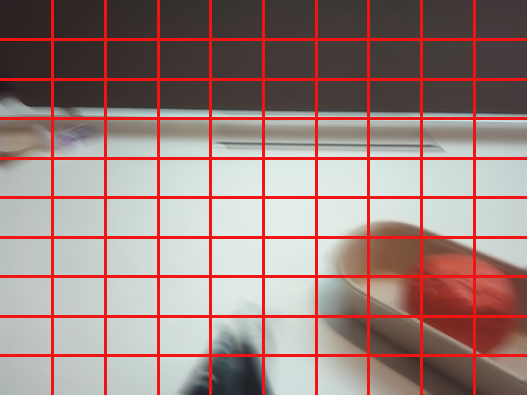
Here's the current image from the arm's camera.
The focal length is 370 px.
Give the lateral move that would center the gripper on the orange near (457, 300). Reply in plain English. To line the gripper up with the orange near (457, 300), it needs to move 12.7 cm right.
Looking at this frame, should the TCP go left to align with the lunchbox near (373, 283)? No
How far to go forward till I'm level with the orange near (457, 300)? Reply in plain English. The axial distance from the jaws to the orange near (457, 300) is 11.4 cm.
